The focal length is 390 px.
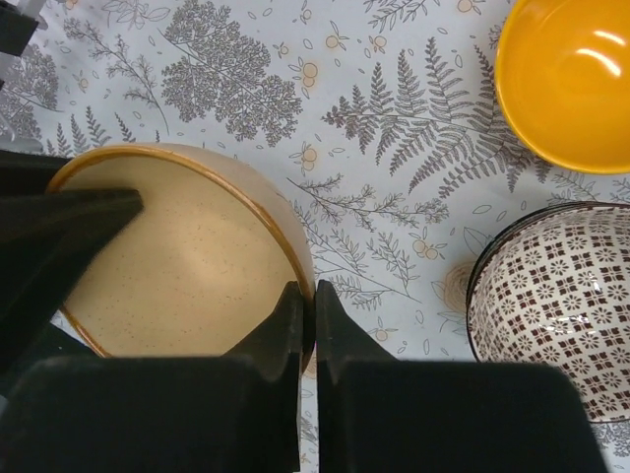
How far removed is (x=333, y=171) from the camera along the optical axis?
28.7 centimetres

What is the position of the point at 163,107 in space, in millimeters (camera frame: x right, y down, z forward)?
(-124, -108, 313)

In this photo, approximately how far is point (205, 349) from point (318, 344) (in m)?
0.10

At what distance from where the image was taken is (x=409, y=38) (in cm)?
25.6

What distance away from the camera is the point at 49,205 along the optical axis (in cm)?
12.0

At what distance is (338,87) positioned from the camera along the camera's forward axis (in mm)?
274

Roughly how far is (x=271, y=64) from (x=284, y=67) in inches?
0.44

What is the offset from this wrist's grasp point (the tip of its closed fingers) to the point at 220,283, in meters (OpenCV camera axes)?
(-0.042, 0.000, 0.025)

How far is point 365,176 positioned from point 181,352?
0.17 metres

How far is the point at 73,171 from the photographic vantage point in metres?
0.13

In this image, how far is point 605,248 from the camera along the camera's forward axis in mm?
219

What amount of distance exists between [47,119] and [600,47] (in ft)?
1.39

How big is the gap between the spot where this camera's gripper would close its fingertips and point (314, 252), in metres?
0.15

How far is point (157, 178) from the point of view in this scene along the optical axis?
0.15m

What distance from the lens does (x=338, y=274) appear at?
302mm

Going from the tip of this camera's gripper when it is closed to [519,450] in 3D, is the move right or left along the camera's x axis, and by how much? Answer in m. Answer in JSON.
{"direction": "right", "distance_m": 0.017}

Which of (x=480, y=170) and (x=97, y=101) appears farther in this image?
(x=97, y=101)

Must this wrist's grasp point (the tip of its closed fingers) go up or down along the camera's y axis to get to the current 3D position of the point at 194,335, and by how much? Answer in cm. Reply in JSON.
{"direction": "down", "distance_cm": 2.3}

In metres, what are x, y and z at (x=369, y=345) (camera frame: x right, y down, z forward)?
(0.012, 0.023, 0.086)

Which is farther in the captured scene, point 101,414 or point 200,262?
point 200,262

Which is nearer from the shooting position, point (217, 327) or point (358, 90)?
point (217, 327)

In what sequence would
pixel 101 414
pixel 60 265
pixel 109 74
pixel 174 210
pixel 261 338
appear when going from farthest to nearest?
pixel 109 74, pixel 174 210, pixel 60 265, pixel 261 338, pixel 101 414

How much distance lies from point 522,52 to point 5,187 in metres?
0.25

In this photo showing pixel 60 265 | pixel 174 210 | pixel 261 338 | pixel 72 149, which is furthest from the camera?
pixel 72 149

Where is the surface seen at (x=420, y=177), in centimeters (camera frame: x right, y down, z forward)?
(7.4, -4.4, 27.1)

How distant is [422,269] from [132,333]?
7.78 inches

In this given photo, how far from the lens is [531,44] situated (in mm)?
211
